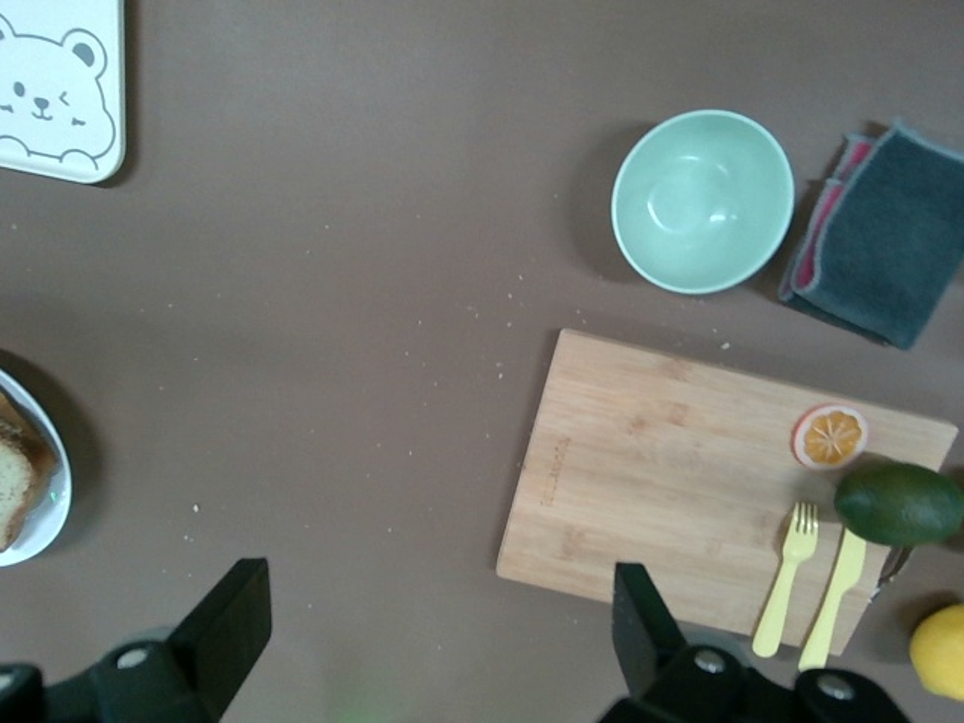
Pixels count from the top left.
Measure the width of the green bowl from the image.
approximately 11.7 cm
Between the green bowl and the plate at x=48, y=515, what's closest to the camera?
the green bowl
